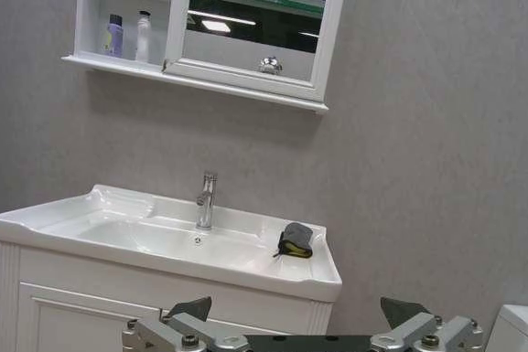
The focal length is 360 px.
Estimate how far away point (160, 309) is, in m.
0.813
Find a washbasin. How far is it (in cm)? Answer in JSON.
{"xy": [113, 224], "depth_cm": 106.3}
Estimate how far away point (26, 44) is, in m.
1.146
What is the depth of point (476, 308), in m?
1.272
